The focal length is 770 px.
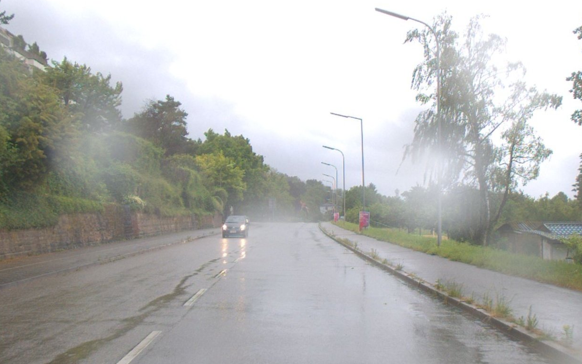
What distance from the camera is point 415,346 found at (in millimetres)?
8939

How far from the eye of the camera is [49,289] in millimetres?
16077

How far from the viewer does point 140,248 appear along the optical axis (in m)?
32.1

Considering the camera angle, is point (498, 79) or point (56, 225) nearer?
point (56, 225)

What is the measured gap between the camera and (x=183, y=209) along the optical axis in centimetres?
6588

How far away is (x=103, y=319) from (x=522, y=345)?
19.6ft

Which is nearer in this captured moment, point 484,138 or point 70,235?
point 70,235

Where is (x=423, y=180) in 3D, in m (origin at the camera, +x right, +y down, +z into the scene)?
(8.47, -0.09, 48.59)

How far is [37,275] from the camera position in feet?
60.5

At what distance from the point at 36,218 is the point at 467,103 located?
2832 centimetres

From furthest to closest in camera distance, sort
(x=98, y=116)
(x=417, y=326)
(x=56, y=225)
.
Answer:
(x=98, y=116) → (x=56, y=225) → (x=417, y=326)

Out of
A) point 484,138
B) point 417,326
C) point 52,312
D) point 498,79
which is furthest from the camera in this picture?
point 498,79

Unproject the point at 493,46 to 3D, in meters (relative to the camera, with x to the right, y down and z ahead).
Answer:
(13.63, -8.70, 51.47)

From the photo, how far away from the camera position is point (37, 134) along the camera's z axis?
26.0 meters

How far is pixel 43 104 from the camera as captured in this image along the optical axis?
26211mm

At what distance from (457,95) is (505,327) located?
37.8 m

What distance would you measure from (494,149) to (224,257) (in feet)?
87.1

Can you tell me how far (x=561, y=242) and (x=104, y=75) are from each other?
121 feet

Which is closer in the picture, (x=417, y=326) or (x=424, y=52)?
(x=417, y=326)

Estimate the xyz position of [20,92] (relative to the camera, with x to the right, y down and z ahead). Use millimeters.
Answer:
(-9200, -2892, 26433)

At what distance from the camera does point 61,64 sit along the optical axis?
61.5 meters

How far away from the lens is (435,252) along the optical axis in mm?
26565

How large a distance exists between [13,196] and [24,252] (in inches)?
81.3
